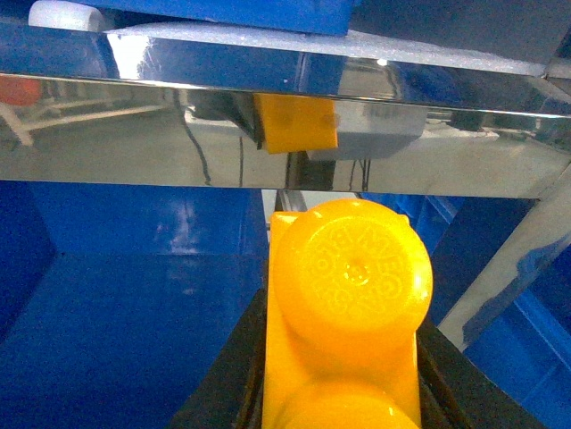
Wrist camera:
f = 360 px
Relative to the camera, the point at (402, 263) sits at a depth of 6.7cm.
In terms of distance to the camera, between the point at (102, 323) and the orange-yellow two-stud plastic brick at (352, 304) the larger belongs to the point at (102, 323).
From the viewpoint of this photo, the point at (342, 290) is 6.4cm away.
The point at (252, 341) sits 6.7cm from the camera.
